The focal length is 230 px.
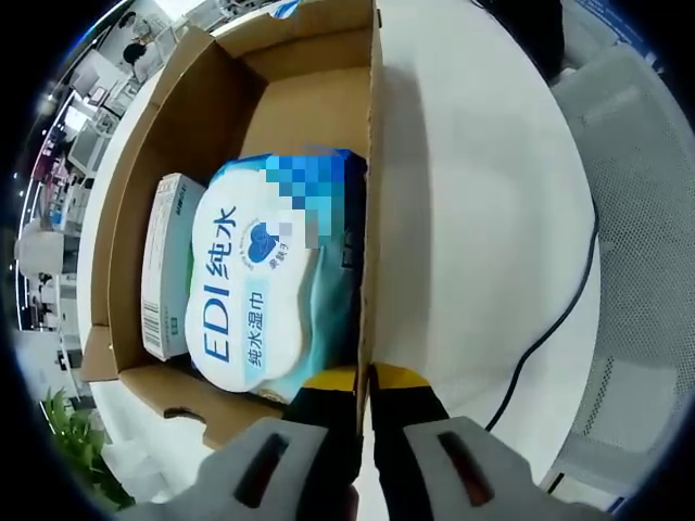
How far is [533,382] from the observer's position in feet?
0.381

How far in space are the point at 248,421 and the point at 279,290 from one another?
0.066 metres

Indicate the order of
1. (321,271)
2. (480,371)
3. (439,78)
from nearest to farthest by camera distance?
(321,271) < (480,371) < (439,78)

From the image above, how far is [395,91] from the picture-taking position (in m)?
0.155

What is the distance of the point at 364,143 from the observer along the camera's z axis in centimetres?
15.0

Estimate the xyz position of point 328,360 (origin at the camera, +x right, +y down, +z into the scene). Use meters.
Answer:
(-0.014, 0.043, 0.096)

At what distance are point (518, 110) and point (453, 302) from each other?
18.7 cm

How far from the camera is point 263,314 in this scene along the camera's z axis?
0.086 meters

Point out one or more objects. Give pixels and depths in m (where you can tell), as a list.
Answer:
- black cable (558, 325)
- open cardboard shoe box (310, 109): 0.161 m
- small white carton (168, 266): 0.100 m

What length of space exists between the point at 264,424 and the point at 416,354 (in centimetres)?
10.3

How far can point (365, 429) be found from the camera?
13.1 cm

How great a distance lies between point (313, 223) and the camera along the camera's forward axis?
91mm

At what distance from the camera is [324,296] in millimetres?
94

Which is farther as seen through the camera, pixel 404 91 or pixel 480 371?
pixel 404 91

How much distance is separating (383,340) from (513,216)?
121 millimetres

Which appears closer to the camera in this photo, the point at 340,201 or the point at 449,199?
the point at 340,201

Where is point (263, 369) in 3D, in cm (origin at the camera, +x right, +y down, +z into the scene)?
(-4.2, 4.5, 8.5)

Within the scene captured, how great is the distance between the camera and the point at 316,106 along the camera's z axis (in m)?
0.161
